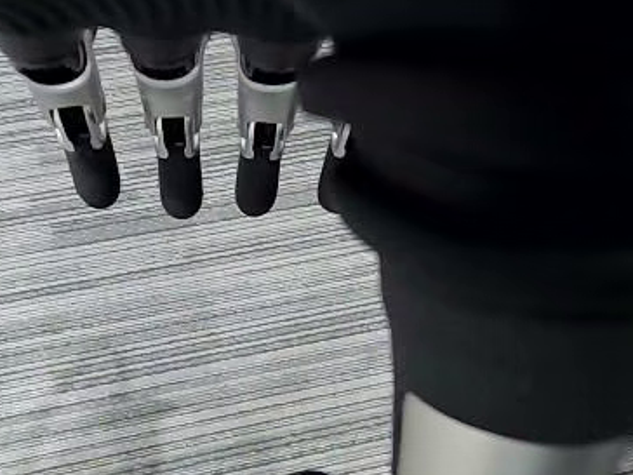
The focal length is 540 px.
**Question:** Report the depth value at the surface at x=37, y=334. Reply in plain English.
**Answer:** Looks like 54.7 centimeters.

**Question:** What's the distance to the surface at x=108, y=463 from the camera position? Reply in plain English.
**Answer:** Maybe 50.7 centimeters.

**Question:** camera to the surface at x=82, y=294 distance pls
Reply in plain English.
**Answer:** I'd estimate 57.6 centimeters.

